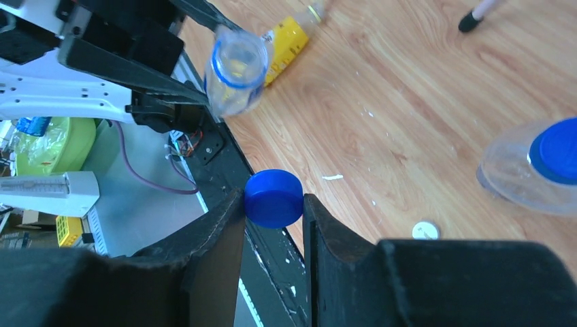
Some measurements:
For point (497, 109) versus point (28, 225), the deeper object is point (28, 225).
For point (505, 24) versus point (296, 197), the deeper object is point (505, 24).
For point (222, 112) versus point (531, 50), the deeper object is point (531, 50).
